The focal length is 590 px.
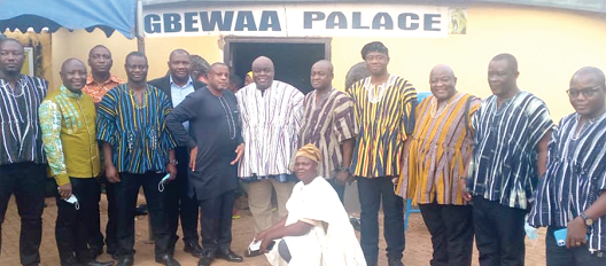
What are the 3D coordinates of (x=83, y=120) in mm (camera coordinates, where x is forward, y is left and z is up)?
(4514, 1678, 92)

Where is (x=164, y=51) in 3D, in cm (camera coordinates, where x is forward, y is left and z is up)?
(760, 178, 106)

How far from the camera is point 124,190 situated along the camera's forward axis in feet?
15.6

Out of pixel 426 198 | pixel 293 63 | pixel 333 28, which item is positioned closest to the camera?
pixel 426 198

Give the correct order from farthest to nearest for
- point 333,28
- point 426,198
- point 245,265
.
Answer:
point 333,28 → point 245,265 → point 426,198

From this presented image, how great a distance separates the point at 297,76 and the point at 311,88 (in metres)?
0.52

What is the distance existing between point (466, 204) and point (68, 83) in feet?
10.0

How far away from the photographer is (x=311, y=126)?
4.86m

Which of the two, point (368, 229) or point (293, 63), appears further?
point (293, 63)

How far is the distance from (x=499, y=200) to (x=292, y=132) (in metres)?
1.92

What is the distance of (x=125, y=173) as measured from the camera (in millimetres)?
4699

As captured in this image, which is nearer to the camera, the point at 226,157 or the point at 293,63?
the point at 226,157

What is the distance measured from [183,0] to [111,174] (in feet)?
10.2

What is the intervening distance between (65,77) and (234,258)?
2.04 m

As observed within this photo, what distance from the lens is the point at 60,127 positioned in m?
4.33

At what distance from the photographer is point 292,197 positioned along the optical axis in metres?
4.44

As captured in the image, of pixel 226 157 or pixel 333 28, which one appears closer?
pixel 226 157

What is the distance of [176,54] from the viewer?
200 inches

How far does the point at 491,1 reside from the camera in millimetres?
7077

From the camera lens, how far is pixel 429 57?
23.8 feet

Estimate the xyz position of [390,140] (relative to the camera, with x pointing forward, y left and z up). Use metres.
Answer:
(4.55, -0.68, -0.06)

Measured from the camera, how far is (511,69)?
12.2 ft

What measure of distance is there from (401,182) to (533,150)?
3.56 ft
